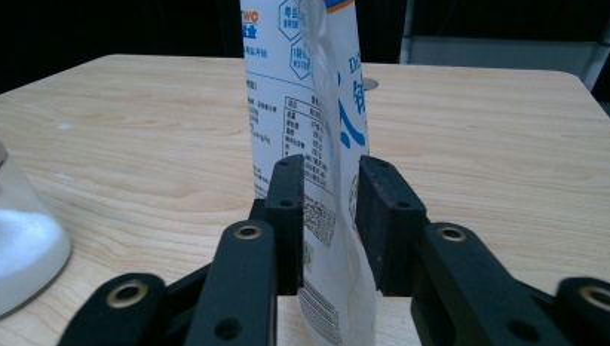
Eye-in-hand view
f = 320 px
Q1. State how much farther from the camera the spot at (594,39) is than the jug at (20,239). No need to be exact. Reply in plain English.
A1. Around 102 cm deeper.

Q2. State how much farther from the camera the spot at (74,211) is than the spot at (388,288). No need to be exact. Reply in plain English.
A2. Around 17 cm deeper.

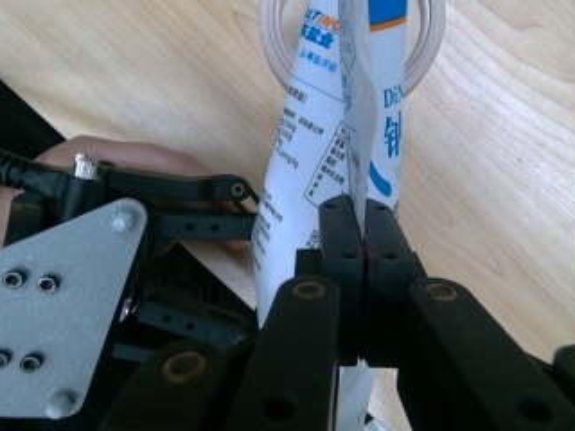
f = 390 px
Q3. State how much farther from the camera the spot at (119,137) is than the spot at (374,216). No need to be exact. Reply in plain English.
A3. Around 17 cm deeper.

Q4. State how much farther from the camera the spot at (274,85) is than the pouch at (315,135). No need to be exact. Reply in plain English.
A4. Around 13 cm deeper.

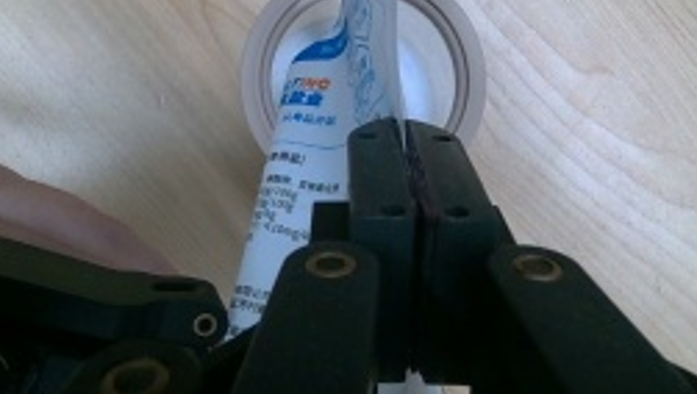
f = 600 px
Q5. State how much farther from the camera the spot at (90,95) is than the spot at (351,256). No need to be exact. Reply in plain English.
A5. Around 19 cm deeper.

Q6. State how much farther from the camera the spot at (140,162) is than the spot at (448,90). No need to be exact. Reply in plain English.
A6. Around 8 cm deeper.

